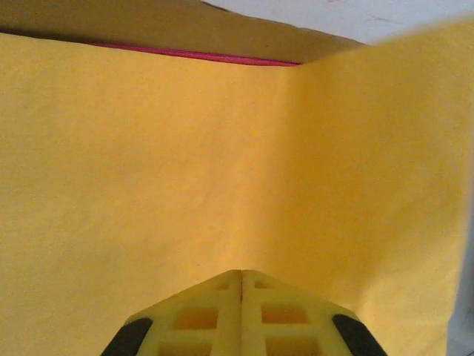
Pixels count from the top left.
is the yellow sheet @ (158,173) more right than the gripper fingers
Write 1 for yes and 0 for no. 0
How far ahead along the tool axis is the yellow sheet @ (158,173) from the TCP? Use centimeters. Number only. 4.9
